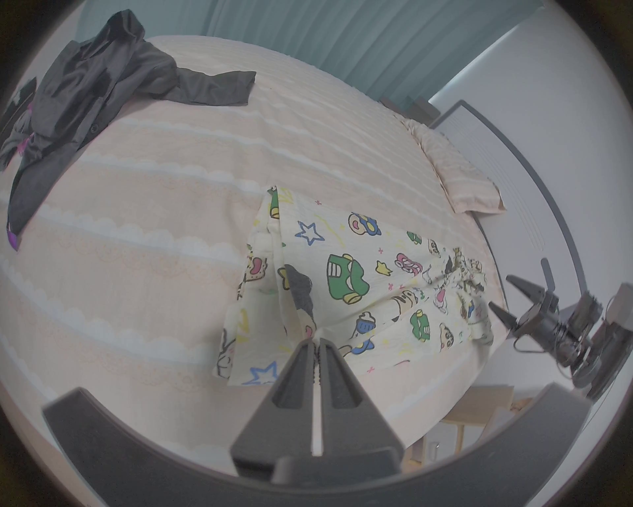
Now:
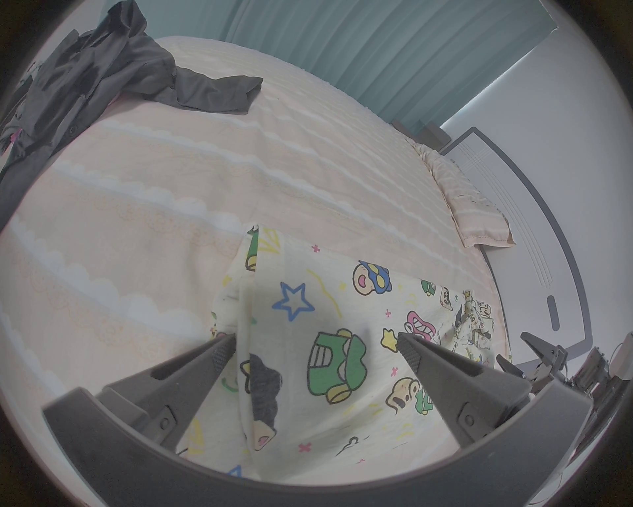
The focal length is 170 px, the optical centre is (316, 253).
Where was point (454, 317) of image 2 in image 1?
[444, 266]
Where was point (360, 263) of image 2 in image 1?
[352, 213]
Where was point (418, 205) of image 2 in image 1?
[405, 174]
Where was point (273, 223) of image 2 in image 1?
[284, 186]
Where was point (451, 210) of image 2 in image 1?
[440, 179]
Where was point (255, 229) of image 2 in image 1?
[274, 188]
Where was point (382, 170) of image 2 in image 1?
[370, 144]
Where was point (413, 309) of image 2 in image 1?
[402, 252]
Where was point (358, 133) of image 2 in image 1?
[346, 113]
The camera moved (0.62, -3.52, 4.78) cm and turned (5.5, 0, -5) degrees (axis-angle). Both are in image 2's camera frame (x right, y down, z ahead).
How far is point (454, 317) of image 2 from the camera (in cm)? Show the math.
Match in image 1: (444, 266)
Lens distortion: too large to triangulate
Estimated depth: about 22.5 cm
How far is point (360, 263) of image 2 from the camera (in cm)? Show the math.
Match in image 1: (352, 213)
Lens distortion: small
Without the rotation = (352, 213) rotated by (-5.5, 0, 5) degrees = (354, 233)
Shift in y = 233 - 263 = -30 px
Pixels from centre = 233 - 253 = -20 px
Depth = (focal length * move down - pixels from centre * move ahead) / shift = (170 * (-3.52) - (-20) * 4.78) / (-30) = (-598.4 - (-95.6)) / (-30) = -502.8 / (-30) = 16.8 cm
